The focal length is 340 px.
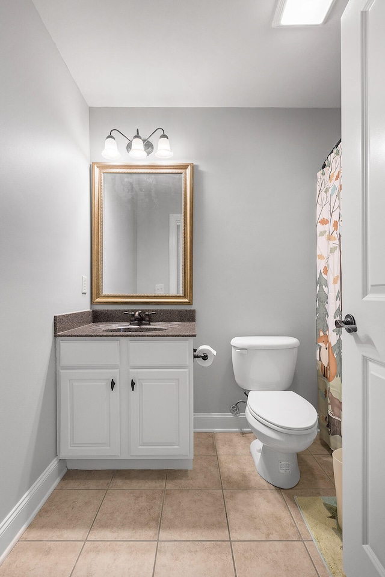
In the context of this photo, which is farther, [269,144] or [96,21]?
[269,144]

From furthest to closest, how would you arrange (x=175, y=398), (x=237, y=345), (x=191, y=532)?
(x=237, y=345), (x=175, y=398), (x=191, y=532)

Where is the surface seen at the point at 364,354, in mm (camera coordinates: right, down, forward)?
(544, 208, 1061)

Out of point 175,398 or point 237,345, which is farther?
point 237,345

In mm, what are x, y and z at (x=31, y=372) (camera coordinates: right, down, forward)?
(-749, 390, 1562)

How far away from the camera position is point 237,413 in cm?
242

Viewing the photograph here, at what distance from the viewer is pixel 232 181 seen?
242cm

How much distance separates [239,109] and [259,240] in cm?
95

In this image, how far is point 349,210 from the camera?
3.83ft

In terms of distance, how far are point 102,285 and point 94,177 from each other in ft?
2.51

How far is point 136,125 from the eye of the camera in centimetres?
241

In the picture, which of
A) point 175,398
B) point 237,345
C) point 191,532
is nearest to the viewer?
point 191,532

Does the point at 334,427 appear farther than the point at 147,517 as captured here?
Yes

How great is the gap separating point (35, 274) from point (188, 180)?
1.28 metres

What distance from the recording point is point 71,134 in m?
2.06

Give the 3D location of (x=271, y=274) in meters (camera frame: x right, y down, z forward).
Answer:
(0.57, -0.10, 2.42)

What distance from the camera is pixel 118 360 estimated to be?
183 cm

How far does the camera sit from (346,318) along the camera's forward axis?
3.82 feet

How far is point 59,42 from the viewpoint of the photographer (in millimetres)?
1805

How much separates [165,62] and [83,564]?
2469 millimetres

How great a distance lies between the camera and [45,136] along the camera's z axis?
1.69m

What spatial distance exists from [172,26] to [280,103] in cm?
98

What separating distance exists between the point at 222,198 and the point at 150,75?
884 millimetres
